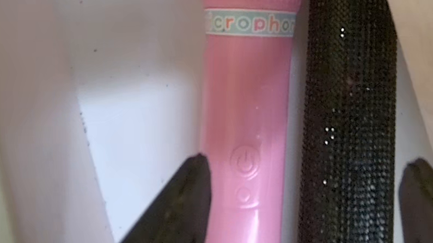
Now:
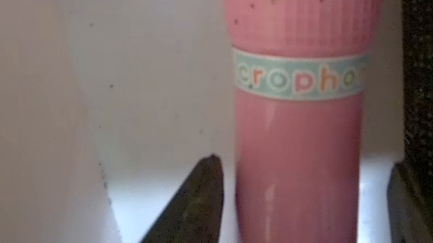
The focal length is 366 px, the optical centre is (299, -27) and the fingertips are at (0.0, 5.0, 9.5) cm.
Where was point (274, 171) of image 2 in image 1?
[236, 82]
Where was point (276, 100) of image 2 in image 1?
[241, 36]
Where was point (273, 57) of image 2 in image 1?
[241, 9]
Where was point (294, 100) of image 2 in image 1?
[253, 36]
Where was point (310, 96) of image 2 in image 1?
[263, 34]
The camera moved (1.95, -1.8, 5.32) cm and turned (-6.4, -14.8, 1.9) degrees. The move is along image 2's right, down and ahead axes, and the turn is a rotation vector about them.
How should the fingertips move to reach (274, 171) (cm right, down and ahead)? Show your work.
In image 1: (236, 82)
Lens distortion: small
Corrected for the turn = (236, 82) rotated by (6.4, 14.8, -1.9) degrees = (335, 38)
Parallax in y = 38 - 171 = -133 px
Pixels from centre = 38 - (-27) = 65 px
Depth = (focal length · move down - pixels from centre · move ahead) / parallax = (366 · (-1.8) - 65 · 5.32) / (-133) = (-658.8 - 345.8) / (-133) = -1004.6 / (-133) = 7.6 cm
Right of the camera ≈ -0.5 cm
Down from the camera ≈ 3.8 cm
Offset = (right, down, depth) - fingertips = (-0.5, 3.8, 7.6) - (0.0, 5.0, 9.5) = (-0.5, -1.2, -1.9) cm
Between the fingers? no
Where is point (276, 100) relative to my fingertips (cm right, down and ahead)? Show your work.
In image 1: (241, 36)
Lens distortion: small
Corrected for the turn = (241, 36) rotated by (6.4, 14.8, -1.9) degrees = (338, -6)
Parallax in y = -6 - 100 = -106 px
Pixels from centre = -6 - (-27) = 21 px
Depth = (focal length · move down - pixels from centre · move ahead) / parallax = (366 · (-1.8) - 21 · 5.32) / (-106) = (-658.8 - 111.72) / (-106) = -770.52 / (-106) = 7.3 cm
Right of the camera = (x - centre x) · depth / focal length = (276 - 299) · 7.3 / 366 = -0.5 cm
Down from the camera = (y - centre y) · depth / focal length = (100 - (-27)) · 7.3 / 366 = 2.5 cm
Offset = (right, down, depth) - fingertips = (-0.5, 2.5, 7.3) - (0.0, 5.0, 9.5) = (-0.5, -2.5, -2.2) cm
Between the fingers? no
